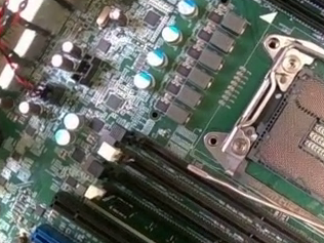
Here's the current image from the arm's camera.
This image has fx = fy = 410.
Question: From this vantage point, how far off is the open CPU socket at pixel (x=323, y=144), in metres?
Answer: 0.189

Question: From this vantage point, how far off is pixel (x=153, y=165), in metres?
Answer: 0.201

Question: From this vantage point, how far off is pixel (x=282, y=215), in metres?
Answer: 0.192

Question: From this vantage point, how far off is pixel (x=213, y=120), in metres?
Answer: 0.200

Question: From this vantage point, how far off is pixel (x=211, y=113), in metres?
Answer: 0.200

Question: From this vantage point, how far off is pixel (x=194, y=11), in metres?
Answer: 0.196

